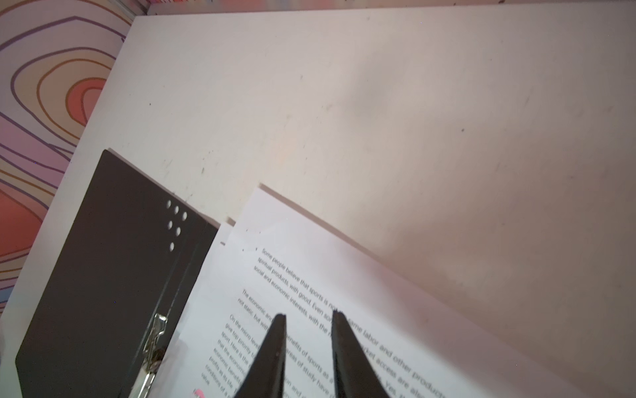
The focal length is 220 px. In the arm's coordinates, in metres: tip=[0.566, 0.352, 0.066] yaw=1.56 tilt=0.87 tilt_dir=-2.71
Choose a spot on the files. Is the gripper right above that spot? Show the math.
Files: pixel (310, 269)
Going straight down, the gripper lands at: (339, 309)
Offset right in the image ≈ -0.019 m
Offset up in the image ≈ 0.022 m
Image right, in the arm's axes = (cos(yaw), sin(yaw)) = (cos(1.56), sin(1.56)) = (0.011, 1.000)
Image up, in the arm's axes = (-sin(yaw), cos(yaw)) = (-1.000, 0.011)
Move = offset right × image right + offset up × image up = -0.019 × (0.011, 1.000) + 0.022 × (-1.000, 0.011) = (-0.022, -0.019) m
New position = tip + move = (0.566, 0.352) + (-0.022, -0.019) = (0.544, 0.333) m
Distance to move = √((-0.022)² + (-0.019)²) = 0.029 m
Lined up (within 0.02 m)? 0.029 ≥ 0.02, so no
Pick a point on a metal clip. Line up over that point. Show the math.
Metal clip: pixel (156, 330)
Going straight down, the gripper lands at: (339, 309)
Offset right in the image ≈ -0.173 m
Offset up in the image ≈ -0.026 m
Image right, in the arm's axes = (cos(yaw), sin(yaw)) = (cos(1.56), sin(1.56)) = (0.011, 1.000)
Image up, in the arm's axes = (-sin(yaw), cos(yaw)) = (-1.000, 0.011)
Move = offset right × image right + offset up × image up = -0.173 × (0.011, 1.000) + (-0.026) × (-1.000, 0.011) = (0.024, -0.173) m
New position = tip + move = (0.566, 0.352) + (0.024, -0.173) = (0.590, 0.179) m
Distance to move = √(0.024² + (-0.173)²) = 0.175 m
Already lined up (within 0.02 m)? 0.175 ≥ 0.02, so no
